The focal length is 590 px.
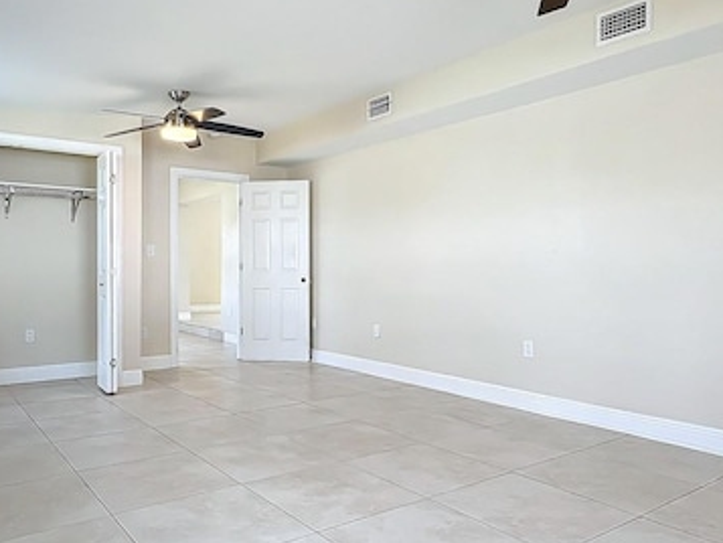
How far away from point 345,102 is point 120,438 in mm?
3378

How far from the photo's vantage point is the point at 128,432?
13.2 ft

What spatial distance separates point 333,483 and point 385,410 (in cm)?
158

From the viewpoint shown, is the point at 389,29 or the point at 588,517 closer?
the point at 588,517

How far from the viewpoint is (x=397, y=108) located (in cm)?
493

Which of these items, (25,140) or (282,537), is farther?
(25,140)

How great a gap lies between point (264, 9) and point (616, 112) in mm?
2373

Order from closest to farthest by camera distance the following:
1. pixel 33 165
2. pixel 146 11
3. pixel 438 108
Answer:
pixel 146 11, pixel 438 108, pixel 33 165

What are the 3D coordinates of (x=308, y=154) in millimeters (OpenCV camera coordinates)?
(-572, -1299, 6568)

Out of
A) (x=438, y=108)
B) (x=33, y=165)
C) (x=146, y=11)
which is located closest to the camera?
(x=146, y=11)

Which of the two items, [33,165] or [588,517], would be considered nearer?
[588,517]

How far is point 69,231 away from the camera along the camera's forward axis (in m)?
6.12

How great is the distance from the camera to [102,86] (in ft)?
15.6

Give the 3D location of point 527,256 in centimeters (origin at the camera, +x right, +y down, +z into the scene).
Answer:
(129, -12, 449)

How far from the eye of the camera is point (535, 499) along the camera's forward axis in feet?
9.09

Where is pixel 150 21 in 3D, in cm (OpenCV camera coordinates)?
(-125, -150, 356)

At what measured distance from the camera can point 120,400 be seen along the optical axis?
5.04 meters

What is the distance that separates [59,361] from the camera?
6.09 m

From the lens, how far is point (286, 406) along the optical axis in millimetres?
4729

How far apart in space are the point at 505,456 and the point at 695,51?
8.56 feet

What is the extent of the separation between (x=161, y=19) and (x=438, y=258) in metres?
2.93

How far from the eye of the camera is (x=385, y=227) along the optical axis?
233 inches

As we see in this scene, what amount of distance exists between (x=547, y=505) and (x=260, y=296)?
481cm
